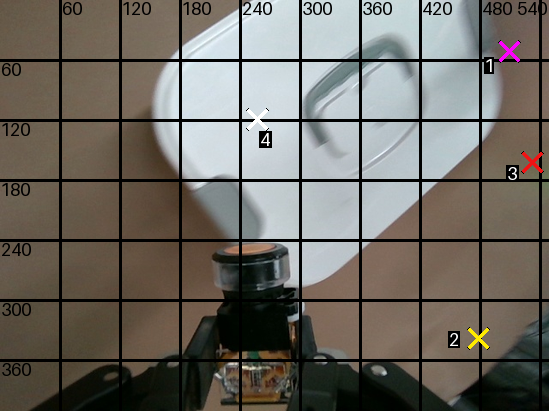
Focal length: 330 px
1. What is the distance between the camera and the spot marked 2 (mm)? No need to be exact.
709
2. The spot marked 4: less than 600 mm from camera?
Yep
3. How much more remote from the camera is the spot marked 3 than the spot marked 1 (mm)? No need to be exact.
99
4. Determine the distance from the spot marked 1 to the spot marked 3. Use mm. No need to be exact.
227
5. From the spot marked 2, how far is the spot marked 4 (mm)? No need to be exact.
720
